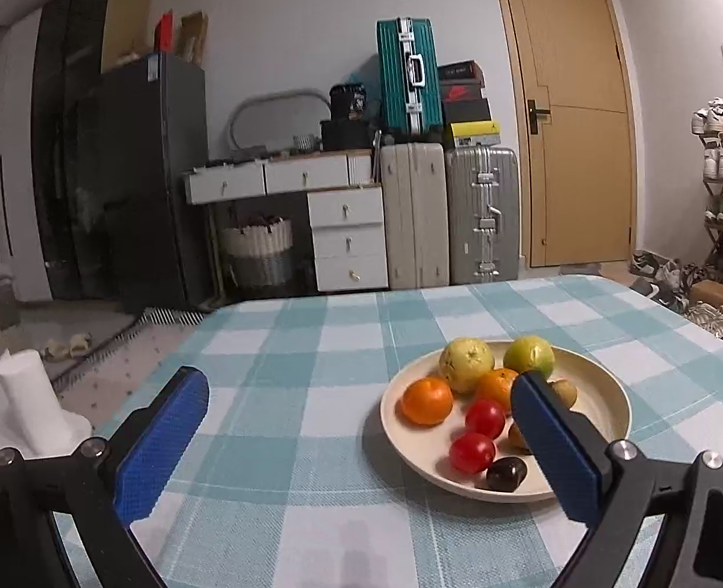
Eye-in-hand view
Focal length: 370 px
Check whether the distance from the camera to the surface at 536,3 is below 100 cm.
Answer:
No
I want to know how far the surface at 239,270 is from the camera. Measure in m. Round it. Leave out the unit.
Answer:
1.76
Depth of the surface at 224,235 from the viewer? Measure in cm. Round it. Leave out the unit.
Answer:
174
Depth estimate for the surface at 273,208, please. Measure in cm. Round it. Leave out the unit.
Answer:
199
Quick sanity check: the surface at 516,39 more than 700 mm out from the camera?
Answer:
Yes
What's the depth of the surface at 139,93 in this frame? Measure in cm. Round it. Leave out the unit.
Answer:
144
